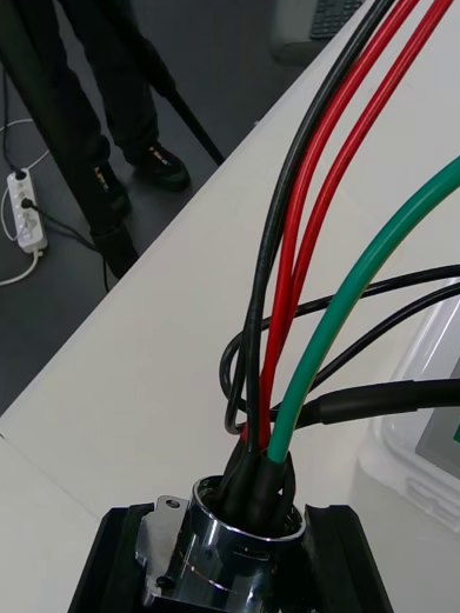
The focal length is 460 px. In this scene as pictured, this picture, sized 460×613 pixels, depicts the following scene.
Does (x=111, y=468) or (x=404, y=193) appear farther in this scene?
(x=404, y=193)

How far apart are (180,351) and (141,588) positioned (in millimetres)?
315

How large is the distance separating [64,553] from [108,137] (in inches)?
57.70

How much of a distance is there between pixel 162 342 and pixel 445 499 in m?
0.25

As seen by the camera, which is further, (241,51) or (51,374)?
(241,51)

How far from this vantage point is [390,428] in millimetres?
240

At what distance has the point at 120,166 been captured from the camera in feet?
5.09

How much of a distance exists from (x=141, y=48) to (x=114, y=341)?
66.3 cm

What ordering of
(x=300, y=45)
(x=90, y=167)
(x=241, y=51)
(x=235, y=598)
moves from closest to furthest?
(x=235, y=598) → (x=90, y=167) → (x=300, y=45) → (x=241, y=51)

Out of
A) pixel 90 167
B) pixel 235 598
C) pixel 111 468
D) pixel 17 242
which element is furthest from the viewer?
pixel 17 242

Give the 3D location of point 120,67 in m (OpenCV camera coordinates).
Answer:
(-0.265, -0.579, 1.125)

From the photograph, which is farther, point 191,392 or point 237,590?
point 191,392

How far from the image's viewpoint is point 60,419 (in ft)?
1.25

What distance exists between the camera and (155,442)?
36.1 cm

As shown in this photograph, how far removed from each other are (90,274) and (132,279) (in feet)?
3.21

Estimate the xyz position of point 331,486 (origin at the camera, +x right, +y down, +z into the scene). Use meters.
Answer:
(0.072, 0.128, 0.323)

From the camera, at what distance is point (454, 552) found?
29.5 cm

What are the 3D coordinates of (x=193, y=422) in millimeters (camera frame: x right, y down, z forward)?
(-29, 92, 364)

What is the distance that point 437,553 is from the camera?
0.970 feet

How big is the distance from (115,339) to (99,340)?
0.01m

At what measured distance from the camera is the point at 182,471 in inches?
13.66

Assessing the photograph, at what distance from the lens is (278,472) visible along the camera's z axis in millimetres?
99

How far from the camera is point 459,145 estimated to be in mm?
458
